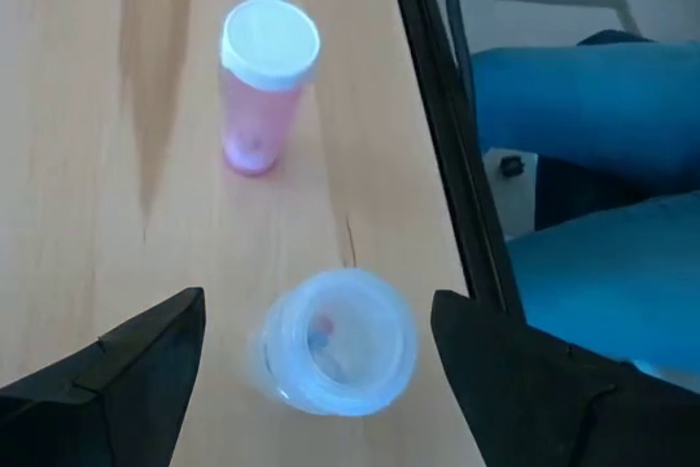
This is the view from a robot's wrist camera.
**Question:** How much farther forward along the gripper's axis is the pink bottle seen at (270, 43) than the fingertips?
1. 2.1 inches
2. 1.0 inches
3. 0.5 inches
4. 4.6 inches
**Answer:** 2. 1.0 inches

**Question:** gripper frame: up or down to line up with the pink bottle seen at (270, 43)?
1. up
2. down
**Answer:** 1. up

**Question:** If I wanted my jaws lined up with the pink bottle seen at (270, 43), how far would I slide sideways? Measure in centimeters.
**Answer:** 1.5 centimeters left

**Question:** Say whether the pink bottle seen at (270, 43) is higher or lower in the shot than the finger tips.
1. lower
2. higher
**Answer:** 2. higher

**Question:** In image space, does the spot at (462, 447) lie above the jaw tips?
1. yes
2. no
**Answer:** 2. no

